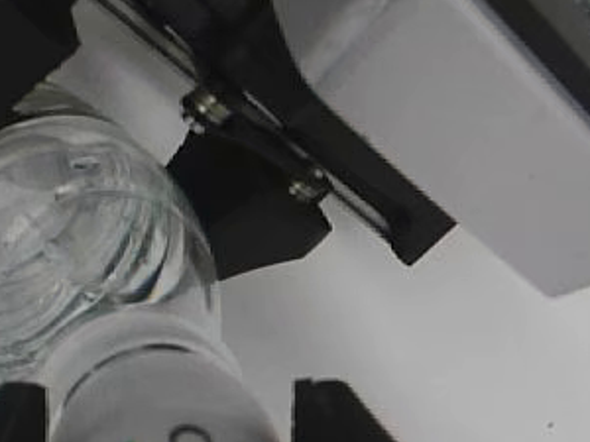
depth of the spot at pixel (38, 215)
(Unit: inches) 6.7in
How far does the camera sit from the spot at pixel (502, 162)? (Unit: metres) 0.130m
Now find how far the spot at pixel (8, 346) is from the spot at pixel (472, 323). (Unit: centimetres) 19.8cm
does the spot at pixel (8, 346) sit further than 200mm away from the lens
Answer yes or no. no
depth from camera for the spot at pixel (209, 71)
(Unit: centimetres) 17.4cm
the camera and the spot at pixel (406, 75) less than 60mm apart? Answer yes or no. no
